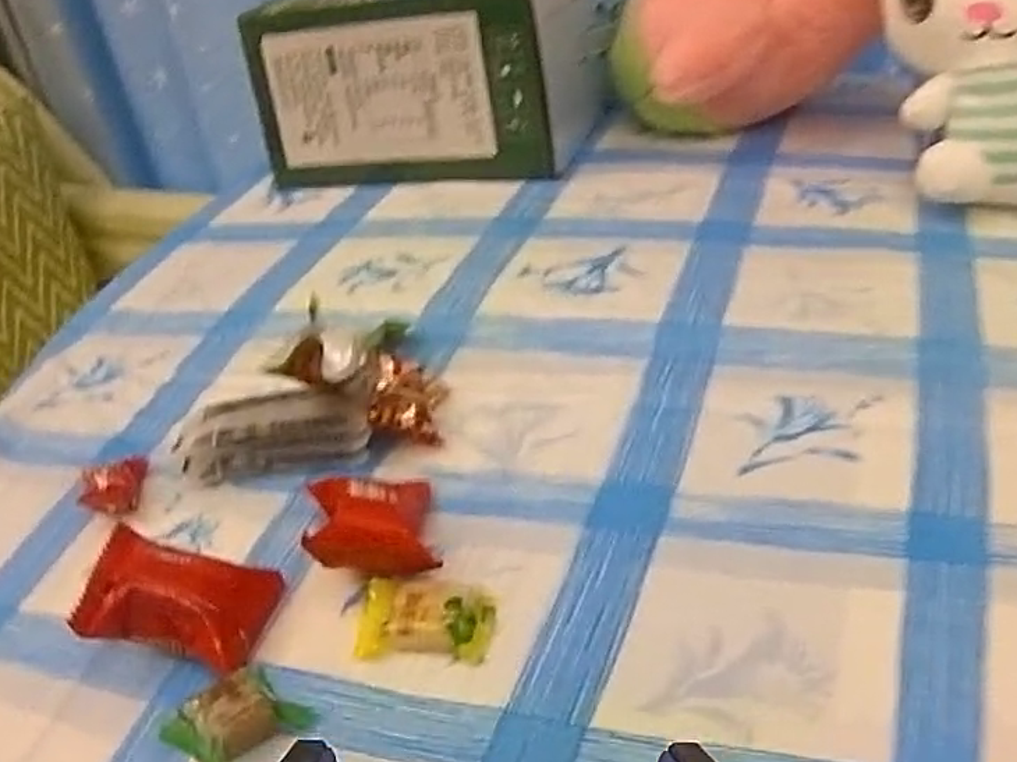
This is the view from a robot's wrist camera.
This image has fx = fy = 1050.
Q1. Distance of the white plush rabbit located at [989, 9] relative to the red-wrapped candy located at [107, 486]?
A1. about 0.484 m

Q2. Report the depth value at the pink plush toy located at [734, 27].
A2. about 0.563 m

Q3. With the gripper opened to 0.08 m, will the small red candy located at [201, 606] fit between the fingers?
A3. yes

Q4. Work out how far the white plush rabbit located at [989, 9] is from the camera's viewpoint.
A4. about 0.448 m

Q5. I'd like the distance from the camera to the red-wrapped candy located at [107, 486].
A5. about 0.415 m

